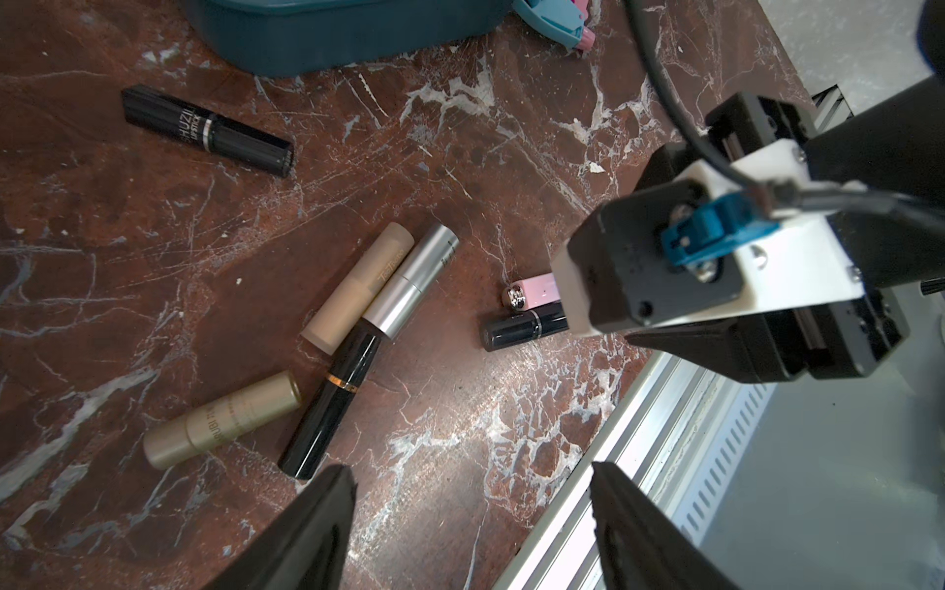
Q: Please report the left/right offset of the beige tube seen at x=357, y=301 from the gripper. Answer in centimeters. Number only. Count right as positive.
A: -6.6
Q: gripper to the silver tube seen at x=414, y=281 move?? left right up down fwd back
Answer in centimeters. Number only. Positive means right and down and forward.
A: (-3.4, -0.3, +12.2)
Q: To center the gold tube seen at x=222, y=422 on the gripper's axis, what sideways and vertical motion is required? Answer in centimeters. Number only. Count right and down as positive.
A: (-12.2, +3.8)
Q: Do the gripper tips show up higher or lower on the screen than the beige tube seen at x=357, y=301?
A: lower
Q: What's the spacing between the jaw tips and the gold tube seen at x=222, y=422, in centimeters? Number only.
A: 13.9
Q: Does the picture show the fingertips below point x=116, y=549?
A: no
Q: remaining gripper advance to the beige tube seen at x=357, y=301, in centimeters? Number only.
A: 10.8
